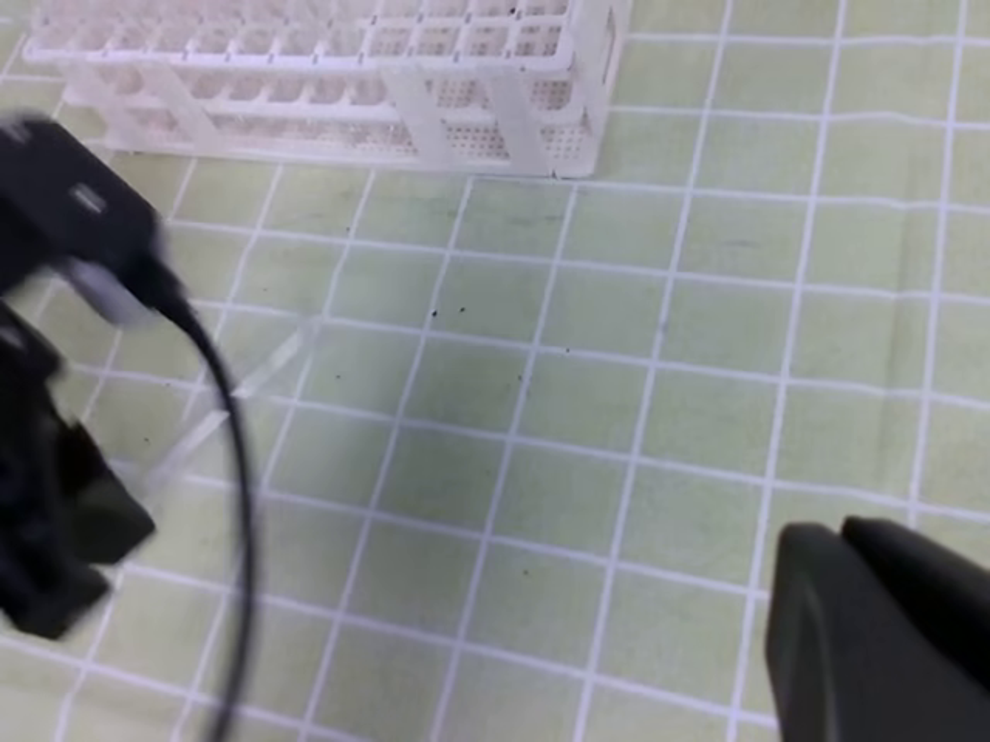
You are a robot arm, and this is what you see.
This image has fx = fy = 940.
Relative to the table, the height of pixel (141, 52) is 2.3 inches.
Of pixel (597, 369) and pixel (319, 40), pixel (319, 40) is higher.
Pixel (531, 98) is 1.6 inches above the table.
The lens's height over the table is 13.0 inches.
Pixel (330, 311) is 0.0 inches above the table.
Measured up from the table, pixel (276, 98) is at 1.1 inches.
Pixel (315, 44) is 2.3 inches above the table.
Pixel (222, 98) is 1.2 inches above the table.
